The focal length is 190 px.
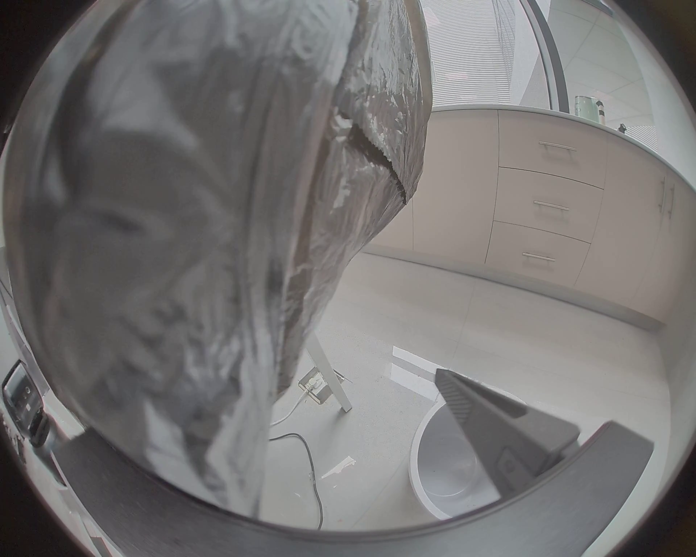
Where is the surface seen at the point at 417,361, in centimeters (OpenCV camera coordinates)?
(23.5, 27.9, 58.1)

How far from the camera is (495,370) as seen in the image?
18.80 inches

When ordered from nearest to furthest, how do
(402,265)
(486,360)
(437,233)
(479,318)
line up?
1. (486,360)
2. (479,318)
3. (437,233)
4. (402,265)

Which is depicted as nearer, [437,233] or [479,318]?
[479,318]

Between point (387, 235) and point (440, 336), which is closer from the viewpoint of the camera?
point (440, 336)

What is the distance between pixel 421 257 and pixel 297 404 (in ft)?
3.005

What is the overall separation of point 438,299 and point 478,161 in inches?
24.04

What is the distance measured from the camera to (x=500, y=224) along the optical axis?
63.7cm

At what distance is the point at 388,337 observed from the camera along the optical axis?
687 millimetres

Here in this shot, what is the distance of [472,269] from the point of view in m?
0.864

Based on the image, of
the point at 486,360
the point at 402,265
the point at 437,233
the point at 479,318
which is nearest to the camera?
the point at 486,360

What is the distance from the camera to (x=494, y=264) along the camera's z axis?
0.734 metres

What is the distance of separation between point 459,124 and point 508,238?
0.507 metres

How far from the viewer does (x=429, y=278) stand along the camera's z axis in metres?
0.946

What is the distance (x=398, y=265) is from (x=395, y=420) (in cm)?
83.9

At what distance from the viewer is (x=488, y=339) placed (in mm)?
577

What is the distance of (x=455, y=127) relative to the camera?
54.7 cm

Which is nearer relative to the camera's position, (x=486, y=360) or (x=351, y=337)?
(x=486, y=360)

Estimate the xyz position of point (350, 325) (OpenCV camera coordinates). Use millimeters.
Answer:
(14, 197, 775)

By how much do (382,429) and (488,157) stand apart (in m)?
0.982

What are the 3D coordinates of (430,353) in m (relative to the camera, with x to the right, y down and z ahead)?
(0.288, 0.261, 0.596)

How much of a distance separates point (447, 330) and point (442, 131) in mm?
794

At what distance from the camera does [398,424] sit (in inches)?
16.69
